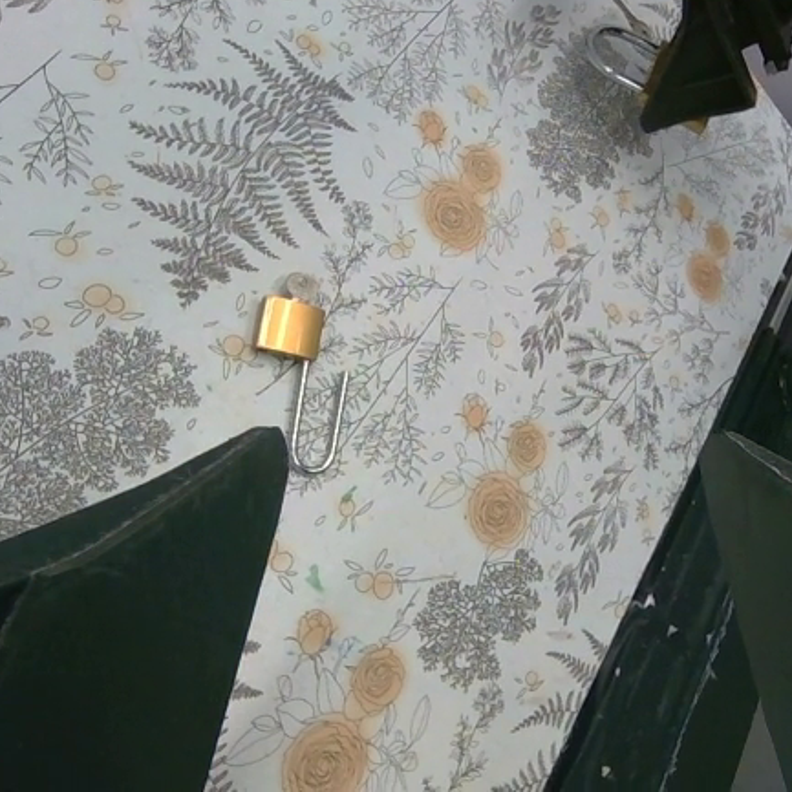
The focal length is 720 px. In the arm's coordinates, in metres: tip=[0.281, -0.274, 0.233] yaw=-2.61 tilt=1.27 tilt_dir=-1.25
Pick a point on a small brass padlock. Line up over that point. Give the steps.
Small brass padlock: at (289, 330)
Spot straight below the gripper: (227, 527)
Offset right in the image ≈ 0.014 m
Offset up in the image ≈ 0.091 m
Image right, in the arm's axes = (cos(yaw), sin(yaw)) = (cos(-2.61), sin(-2.61)) = (-0.862, -0.507)
Image up, in the arm's axes = (-sin(yaw), cos(yaw)) = (0.507, -0.862)
Move = offset right * image right + offset up * image up = 0.014 * (-0.862, -0.507) + 0.091 * (0.507, -0.862) = (0.034, -0.086) m
Target = tip + move = (0.281, -0.274) + (0.034, -0.086) = (0.315, -0.360) m
Length of the move = sqrt(0.034^2 + (-0.086)^2) = 0.092 m
Lined up before moving (within 0.02 m)? 0.092 >= 0.02, so no
